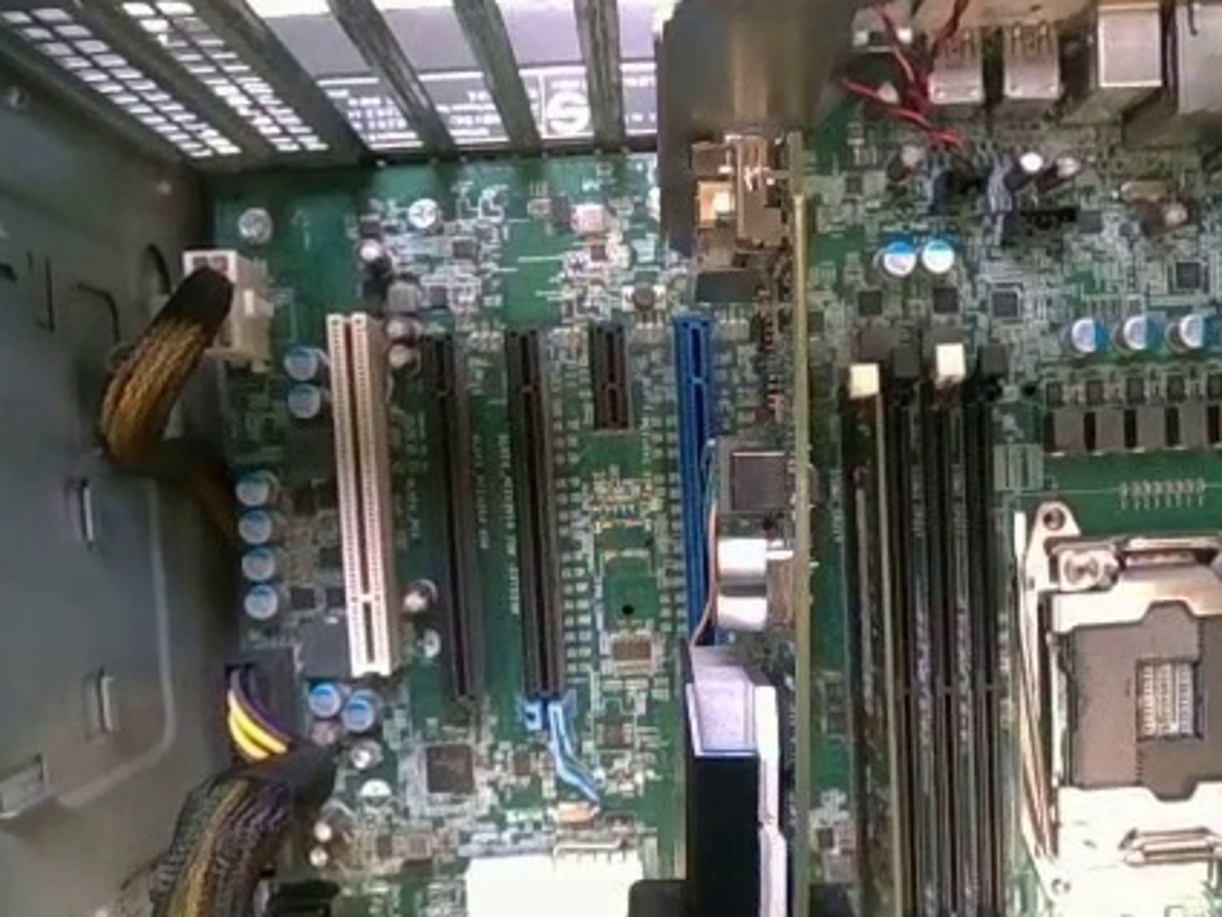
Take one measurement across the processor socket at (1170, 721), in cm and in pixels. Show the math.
Actual size ≈ 8.3 cm
Opposite edges: (1166, 537), (1174, 863)
Size in the image = √((1174 − 1166)² + (863 − 537)²) = 326 px
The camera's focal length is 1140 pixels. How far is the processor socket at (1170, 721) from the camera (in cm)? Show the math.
Depth = focal length × actual size / size in the image = 1140 × 8.3 / 326 = 29.0 cm
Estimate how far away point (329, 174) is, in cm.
27.4
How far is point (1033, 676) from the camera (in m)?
0.28
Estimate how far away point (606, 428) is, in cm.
27.9
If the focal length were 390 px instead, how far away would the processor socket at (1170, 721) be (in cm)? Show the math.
Depth = focal length × actual size / size in the image = 390 × 8.3 / 326 = 9.9 cm
